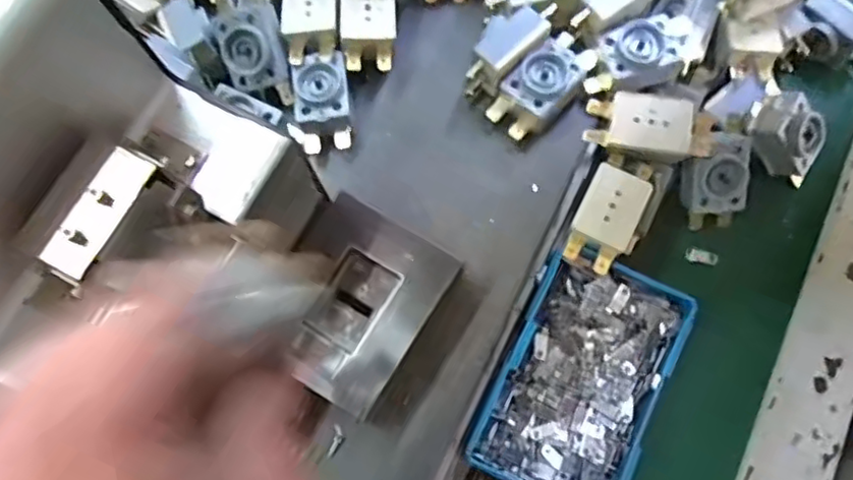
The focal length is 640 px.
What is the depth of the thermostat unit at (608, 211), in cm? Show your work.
Edges: (636, 175), (593, 271)
Physical span ~ 5.1 cm
Span in the image = sqrt((636 - 593)**2 + (271 - 175)**2) = 105 px
Depth = focal length * physical span / span in the image = 640 * 5.1 / 105 = 31.1 cm
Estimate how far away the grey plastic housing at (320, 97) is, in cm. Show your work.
Edges: (312, 53), (320, 153)
Physical span ~ 5.1 cm
Span in the image = sqrt((320 - 312)**2 + (153 - 53)**2) = 100 px
Depth = focal length * physical span / span in the image = 640 * 5.1 / 100 = 32.6 cm
